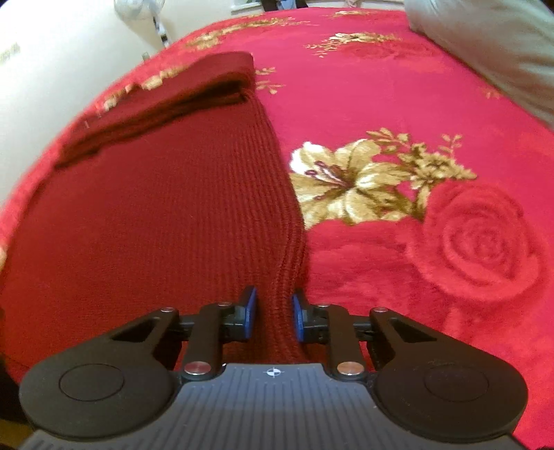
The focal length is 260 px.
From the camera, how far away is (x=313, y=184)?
23.1cm

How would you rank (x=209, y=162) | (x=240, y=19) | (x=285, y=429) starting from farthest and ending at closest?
(x=240, y=19), (x=209, y=162), (x=285, y=429)

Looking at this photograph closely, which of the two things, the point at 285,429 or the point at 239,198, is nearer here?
the point at 285,429

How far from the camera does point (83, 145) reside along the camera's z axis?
36.3cm

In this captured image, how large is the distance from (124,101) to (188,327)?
50.6 cm

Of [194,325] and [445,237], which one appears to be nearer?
[194,325]

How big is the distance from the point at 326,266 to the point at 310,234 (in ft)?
0.098

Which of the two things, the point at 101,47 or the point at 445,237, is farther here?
the point at 101,47

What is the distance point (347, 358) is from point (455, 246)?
16.8cm

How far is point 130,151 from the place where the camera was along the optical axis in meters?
0.322

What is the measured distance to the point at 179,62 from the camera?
648mm

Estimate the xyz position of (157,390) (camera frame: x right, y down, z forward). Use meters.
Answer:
(-0.026, 0.036, 0.046)

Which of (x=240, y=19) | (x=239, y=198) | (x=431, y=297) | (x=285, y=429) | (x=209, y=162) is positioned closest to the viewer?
(x=285, y=429)

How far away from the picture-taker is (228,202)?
0.221 meters

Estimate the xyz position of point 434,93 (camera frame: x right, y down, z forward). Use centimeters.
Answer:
(25.7, -22.3, 31.6)

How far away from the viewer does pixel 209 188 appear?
23.8 centimetres

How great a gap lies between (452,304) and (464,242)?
5.7 cm

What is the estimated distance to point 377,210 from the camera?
0.203m

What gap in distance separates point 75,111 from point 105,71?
1.343 feet

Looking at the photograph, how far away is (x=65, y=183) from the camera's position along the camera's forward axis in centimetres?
32.9

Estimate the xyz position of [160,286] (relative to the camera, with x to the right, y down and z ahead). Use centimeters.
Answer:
(-7.9, 3.8, 16.5)

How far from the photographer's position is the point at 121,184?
0.917 feet

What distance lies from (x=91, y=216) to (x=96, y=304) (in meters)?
0.144
